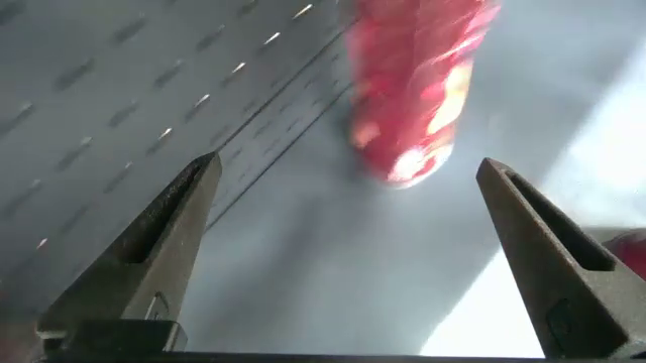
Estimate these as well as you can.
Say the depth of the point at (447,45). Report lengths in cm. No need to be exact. Its depth is about 13 centimetres.
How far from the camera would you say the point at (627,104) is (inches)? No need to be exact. Around 10 inches.
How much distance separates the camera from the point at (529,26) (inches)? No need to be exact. It's 11 inches away.
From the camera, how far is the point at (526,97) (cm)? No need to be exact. 26 centimetres or so.
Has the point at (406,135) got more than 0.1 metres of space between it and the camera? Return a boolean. True
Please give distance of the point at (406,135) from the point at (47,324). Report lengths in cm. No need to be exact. approx 17 centimetres
